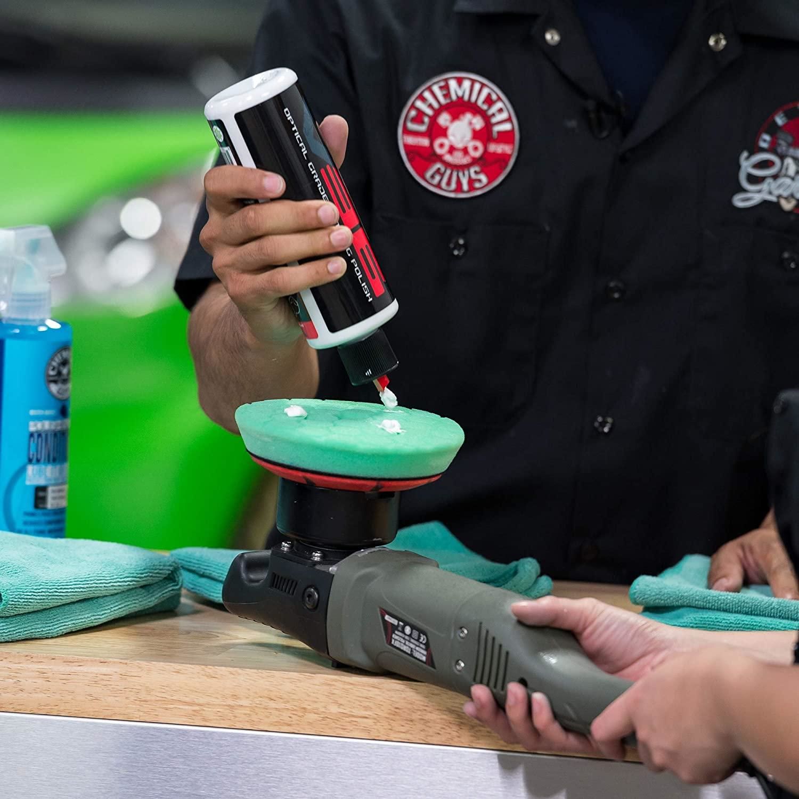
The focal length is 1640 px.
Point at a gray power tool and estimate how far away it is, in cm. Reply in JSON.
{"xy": [404, 608], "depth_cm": 105.4}
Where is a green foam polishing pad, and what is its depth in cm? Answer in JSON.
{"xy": [349, 438], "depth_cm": 105.4}
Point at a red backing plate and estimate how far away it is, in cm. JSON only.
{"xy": [340, 479], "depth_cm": 106.3}
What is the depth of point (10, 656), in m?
1.089
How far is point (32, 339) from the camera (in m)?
1.314
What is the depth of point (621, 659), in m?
1.065
